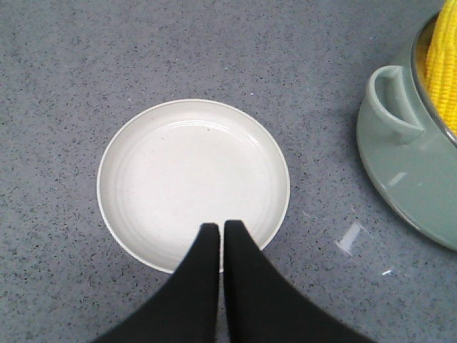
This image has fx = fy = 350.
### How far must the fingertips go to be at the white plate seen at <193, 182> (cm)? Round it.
26 centimetres

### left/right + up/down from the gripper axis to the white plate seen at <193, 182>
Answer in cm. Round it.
2 centimetres left, then 9 centimetres down

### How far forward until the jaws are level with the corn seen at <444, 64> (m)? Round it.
0.22 metres

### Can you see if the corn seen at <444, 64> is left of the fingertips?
no

